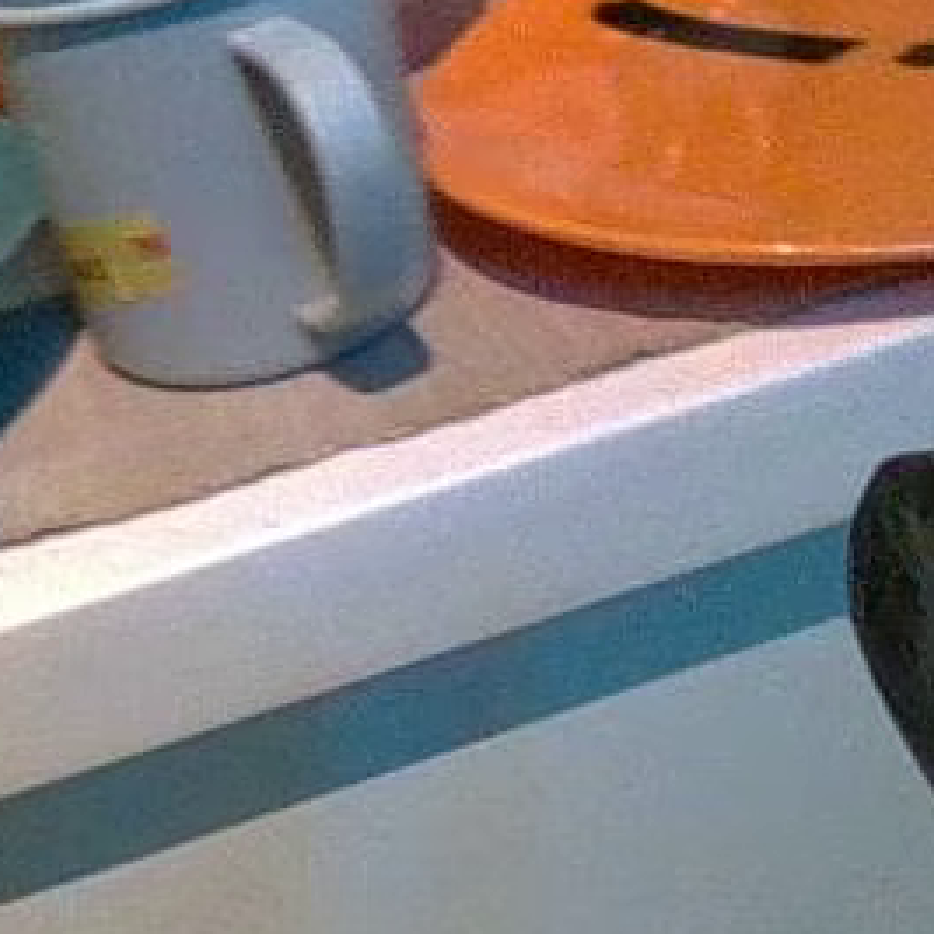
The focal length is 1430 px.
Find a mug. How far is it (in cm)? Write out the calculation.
Location: (208, 134)
Endpoints: (49, 199), (406, 85)
Size in pixels = √((406 − 49)² + (199 − 85)²) = 375 px
Real size ≈ 7.0 cm
Distance from the camera = focal length × real size / size in pixels = 1430 × 7.0 / 375 = 26.7 cm
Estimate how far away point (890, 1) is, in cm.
35.8
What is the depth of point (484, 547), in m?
0.240
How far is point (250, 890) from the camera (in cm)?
28.7
